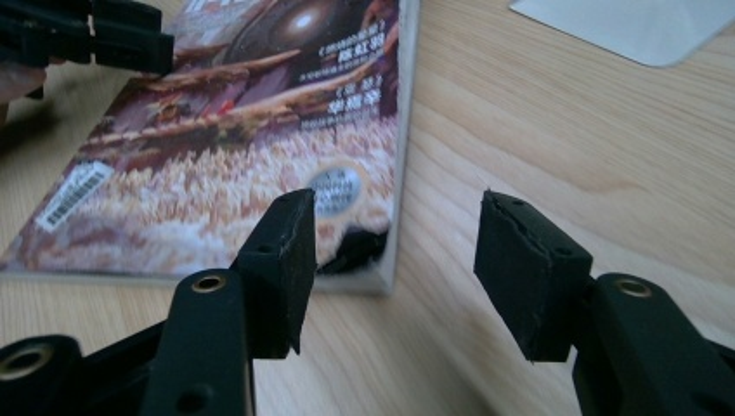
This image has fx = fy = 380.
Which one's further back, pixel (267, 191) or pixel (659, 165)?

pixel (267, 191)

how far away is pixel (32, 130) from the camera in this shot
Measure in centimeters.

24.7 centimetres

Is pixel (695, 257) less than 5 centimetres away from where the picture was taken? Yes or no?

no

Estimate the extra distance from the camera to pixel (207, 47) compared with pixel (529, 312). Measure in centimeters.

17.5 centimetres

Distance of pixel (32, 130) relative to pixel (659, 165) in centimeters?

34.7 centimetres

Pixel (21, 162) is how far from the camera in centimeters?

23.0 centimetres

